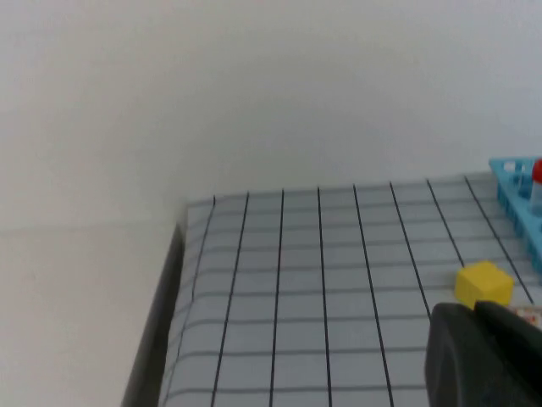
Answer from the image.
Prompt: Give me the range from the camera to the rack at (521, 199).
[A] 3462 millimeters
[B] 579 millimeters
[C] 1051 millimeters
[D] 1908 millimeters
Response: [B]

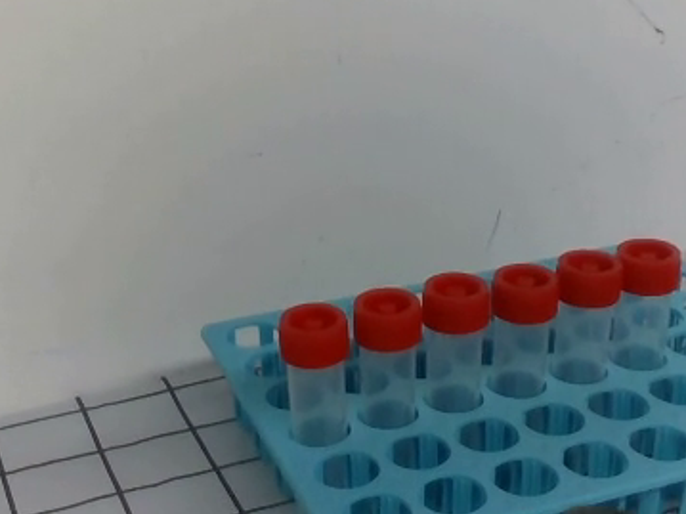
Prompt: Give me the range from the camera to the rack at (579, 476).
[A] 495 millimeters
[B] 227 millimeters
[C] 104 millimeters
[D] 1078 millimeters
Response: [A]

